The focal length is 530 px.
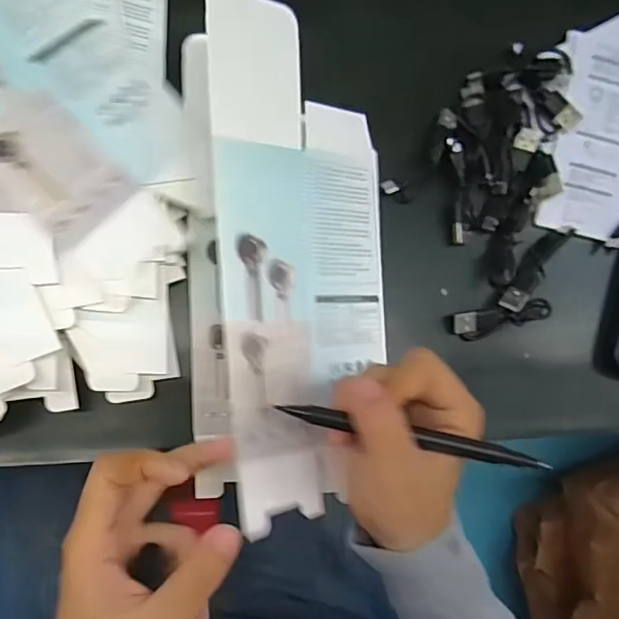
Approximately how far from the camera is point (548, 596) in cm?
103.9

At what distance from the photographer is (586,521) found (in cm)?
103.8

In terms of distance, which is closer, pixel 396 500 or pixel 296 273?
pixel 396 500

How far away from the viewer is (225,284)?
0.262 metres

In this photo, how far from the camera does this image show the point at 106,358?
0.261 m

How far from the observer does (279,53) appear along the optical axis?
0.985 ft

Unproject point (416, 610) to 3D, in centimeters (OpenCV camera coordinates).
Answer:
(5.9, 17.3, 30.1)

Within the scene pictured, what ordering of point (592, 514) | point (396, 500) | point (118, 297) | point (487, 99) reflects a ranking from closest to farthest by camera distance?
1. point (396, 500)
2. point (118, 297)
3. point (487, 99)
4. point (592, 514)

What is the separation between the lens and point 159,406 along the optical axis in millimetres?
310

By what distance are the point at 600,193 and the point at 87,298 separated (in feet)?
1.078

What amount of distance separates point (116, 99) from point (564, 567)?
113.0 centimetres

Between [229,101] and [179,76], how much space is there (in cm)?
7.0

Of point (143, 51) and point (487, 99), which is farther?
point (487, 99)

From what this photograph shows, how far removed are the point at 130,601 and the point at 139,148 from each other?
230 millimetres

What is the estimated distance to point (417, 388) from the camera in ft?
0.840

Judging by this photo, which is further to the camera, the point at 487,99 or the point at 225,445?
the point at 487,99

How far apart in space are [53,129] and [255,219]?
0.370 feet

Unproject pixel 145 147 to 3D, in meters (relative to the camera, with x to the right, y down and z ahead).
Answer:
(-0.092, -0.088, 0.291)

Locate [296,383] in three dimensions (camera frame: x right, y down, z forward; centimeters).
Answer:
(-0.9, 4.2, 29.1)

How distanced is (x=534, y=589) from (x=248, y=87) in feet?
3.594

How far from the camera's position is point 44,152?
0.259m

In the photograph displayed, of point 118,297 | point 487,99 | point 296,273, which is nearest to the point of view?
point 118,297

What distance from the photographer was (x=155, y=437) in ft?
1.011
